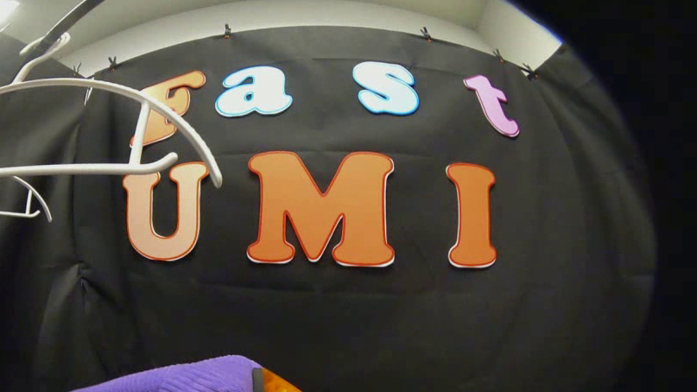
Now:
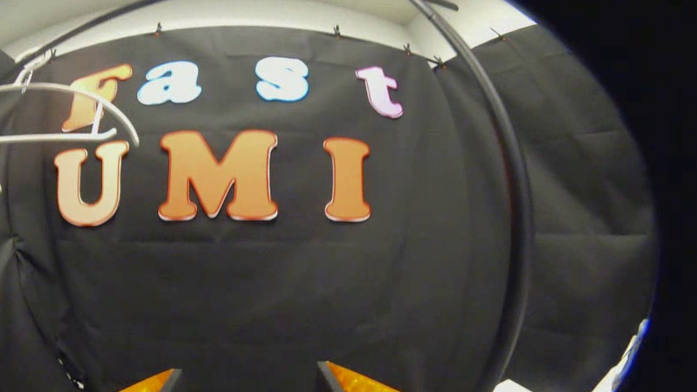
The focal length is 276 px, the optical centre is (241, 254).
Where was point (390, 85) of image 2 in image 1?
[500, 96]
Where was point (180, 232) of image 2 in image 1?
[273, 278]
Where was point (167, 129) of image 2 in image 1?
[256, 148]
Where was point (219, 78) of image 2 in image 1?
[311, 85]
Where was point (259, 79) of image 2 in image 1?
[360, 87]
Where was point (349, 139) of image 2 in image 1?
[473, 164]
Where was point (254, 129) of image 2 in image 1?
[364, 151]
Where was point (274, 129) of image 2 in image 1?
[386, 151]
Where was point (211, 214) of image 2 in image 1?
[312, 258]
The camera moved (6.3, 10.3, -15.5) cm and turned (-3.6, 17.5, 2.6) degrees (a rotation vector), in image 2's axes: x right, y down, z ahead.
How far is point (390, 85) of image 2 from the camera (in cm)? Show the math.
In image 1: (500, 96)
Lens distortion: too large to triangulate
Depth by eye ≈ 77.7 cm
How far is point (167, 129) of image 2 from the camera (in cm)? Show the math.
In image 1: (256, 148)
Lens distortion: too large to triangulate
Depth by eye ≈ 82.2 cm
